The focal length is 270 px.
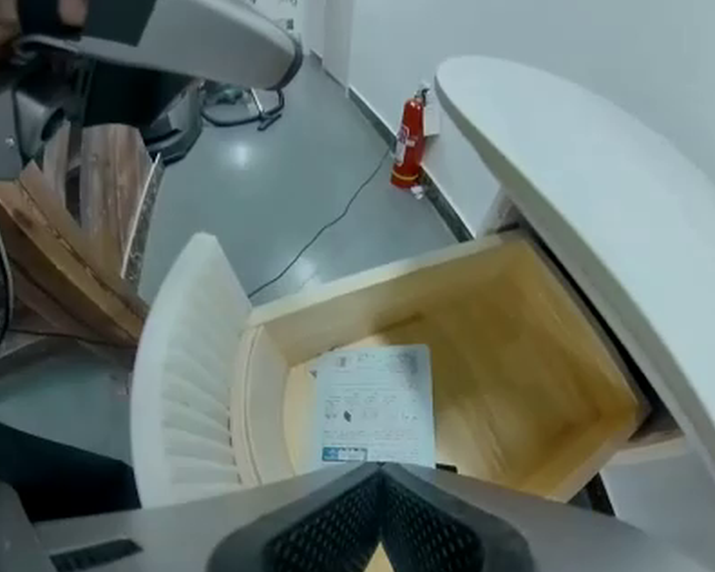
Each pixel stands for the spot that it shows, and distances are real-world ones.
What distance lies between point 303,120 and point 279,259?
1.343m

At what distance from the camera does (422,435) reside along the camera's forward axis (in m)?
0.243

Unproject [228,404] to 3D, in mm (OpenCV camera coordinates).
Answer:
(-87, 76, 164)

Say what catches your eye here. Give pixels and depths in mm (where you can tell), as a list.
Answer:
- flat white packet (375, 406): 263 mm
- open drawer (560, 366): 244 mm
- white table (627, 196)

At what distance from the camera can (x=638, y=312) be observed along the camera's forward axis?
55 mm

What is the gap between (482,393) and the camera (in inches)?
10.44

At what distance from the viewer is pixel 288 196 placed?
136.7 centimetres

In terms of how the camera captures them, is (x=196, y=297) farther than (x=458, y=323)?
No

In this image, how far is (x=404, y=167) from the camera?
4.370 feet

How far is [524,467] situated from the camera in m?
0.207

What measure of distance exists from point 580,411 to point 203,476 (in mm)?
338

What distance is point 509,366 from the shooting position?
28.1 cm

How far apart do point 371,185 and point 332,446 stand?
1.385 meters

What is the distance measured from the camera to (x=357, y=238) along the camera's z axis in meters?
1.217

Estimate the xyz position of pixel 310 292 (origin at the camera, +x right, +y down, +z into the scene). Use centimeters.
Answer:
(-3.7, 0.5, 21.6)

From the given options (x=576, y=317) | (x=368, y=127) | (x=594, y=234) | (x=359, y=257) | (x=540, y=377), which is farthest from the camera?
(x=368, y=127)

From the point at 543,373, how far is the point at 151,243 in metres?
1.515

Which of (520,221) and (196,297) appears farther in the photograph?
(520,221)
